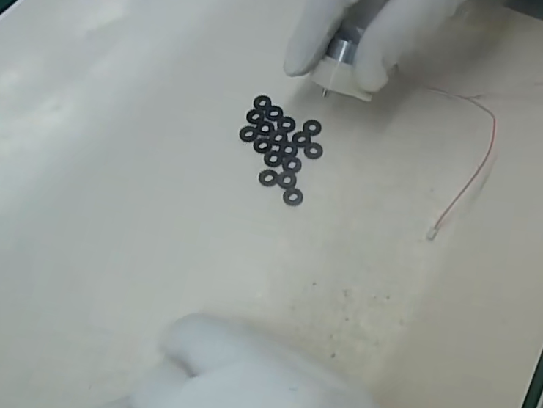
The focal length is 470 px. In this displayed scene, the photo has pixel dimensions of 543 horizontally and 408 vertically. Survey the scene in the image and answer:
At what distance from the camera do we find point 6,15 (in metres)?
0.325

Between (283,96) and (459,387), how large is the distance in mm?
182

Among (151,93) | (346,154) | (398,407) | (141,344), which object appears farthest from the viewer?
(151,93)

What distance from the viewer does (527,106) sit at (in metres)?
0.271

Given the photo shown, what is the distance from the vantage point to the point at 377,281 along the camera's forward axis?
23.1cm

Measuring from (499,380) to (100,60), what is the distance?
0.960 feet

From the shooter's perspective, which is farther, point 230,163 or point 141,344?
point 230,163

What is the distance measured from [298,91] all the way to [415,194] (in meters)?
0.093

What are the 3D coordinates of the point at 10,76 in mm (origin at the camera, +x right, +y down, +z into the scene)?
(-161, -79, 297)

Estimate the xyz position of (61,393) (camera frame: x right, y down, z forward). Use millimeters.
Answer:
(-96, 87, 220)

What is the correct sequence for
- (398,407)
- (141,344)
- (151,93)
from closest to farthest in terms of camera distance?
1. (398,407)
2. (141,344)
3. (151,93)

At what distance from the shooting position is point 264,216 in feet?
0.823

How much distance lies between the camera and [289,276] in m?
0.237

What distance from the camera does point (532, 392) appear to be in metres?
0.202

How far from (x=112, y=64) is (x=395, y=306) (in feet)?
0.751

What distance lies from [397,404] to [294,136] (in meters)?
0.149

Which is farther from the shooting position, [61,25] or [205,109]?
[61,25]

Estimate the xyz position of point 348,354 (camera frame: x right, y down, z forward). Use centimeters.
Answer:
(3.6, 7.0, 21.6)

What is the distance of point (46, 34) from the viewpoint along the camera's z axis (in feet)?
1.037

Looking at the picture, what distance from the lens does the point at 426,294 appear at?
226 millimetres

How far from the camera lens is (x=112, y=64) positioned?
307 mm

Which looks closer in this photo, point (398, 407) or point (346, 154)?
point (398, 407)

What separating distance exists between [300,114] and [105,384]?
0.175m
